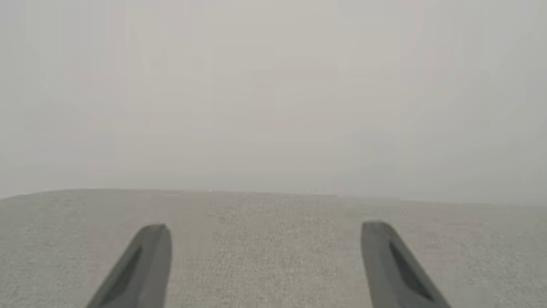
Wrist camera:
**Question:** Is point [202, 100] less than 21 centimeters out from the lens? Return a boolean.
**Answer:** false

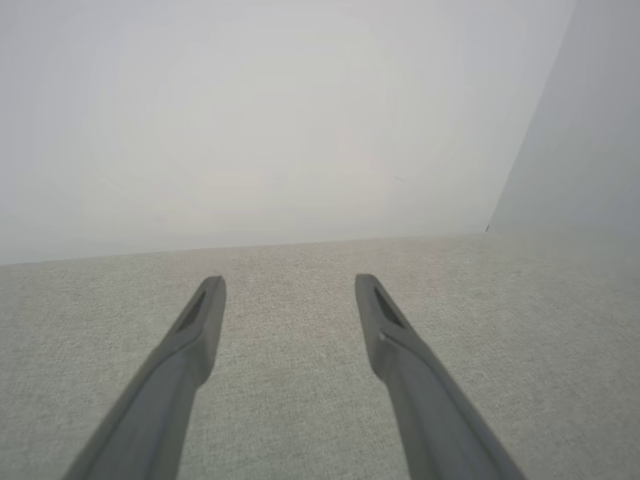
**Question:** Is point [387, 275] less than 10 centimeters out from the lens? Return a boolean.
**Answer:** false

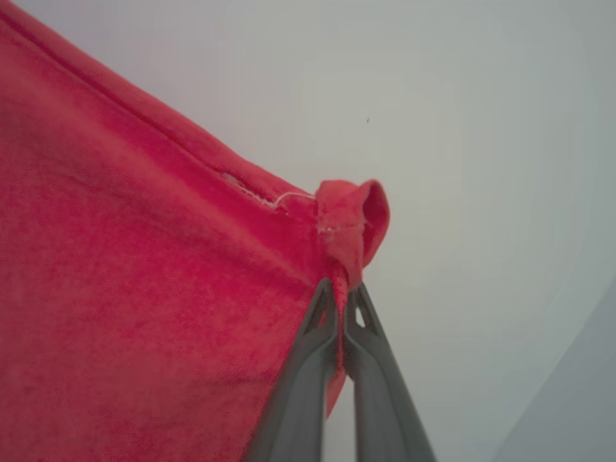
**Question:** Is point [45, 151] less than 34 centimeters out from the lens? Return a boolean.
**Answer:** true

